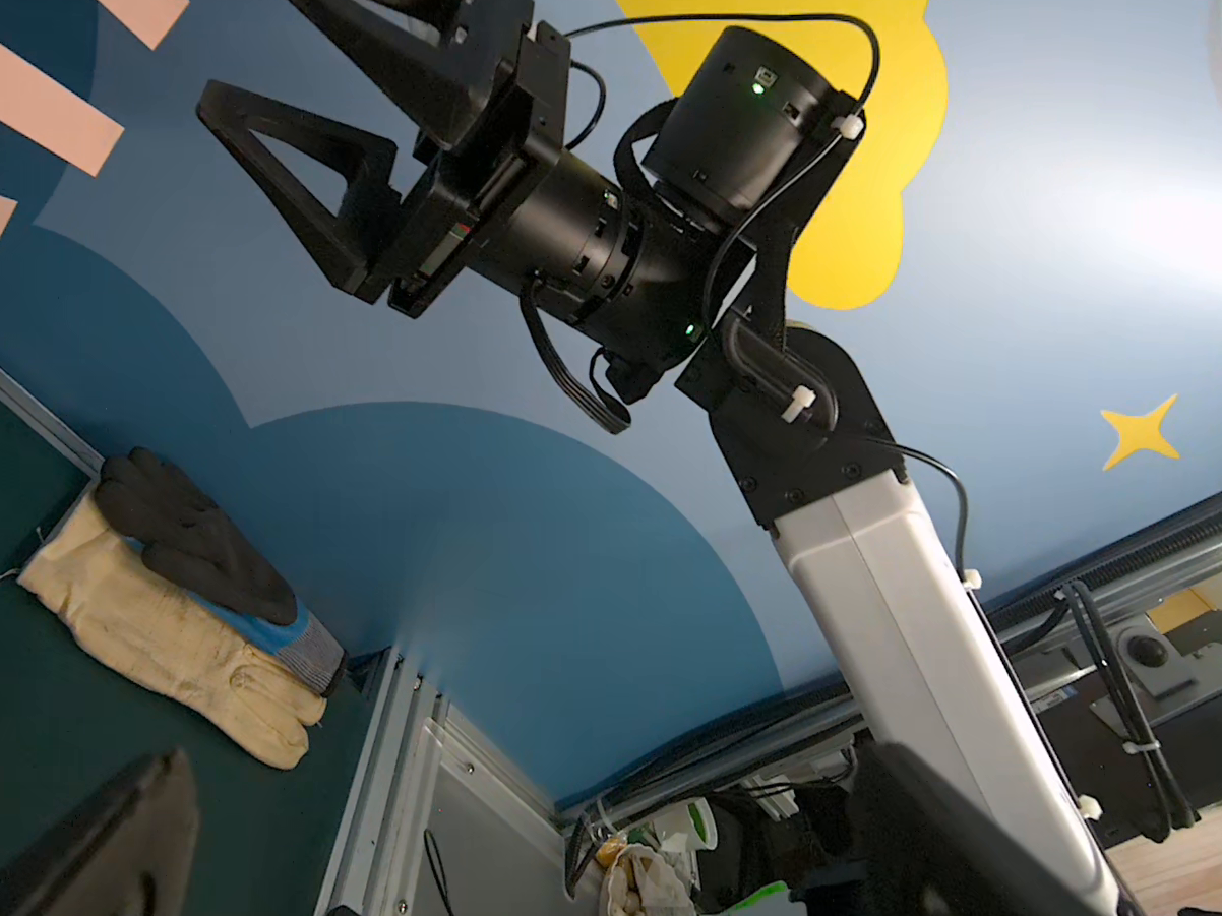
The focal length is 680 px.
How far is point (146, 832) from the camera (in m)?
0.08
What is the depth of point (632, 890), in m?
0.74
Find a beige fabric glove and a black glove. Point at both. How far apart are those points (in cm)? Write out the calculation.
Beige fabric glove: at (130, 616), depth ≈ 48.3 cm
Black glove: at (150, 502), depth ≈ 51.5 cm
Offset in the image plane ≈ 6.9 cm
Depth offset = 51.5 - 48.3 = 3.2 cm
Distance = sqrt(offset in the image plane^2 + depth offset^2) = sqrt(6.9^2 + 3.2^2) = 7.6 cm
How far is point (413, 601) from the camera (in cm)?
65.4
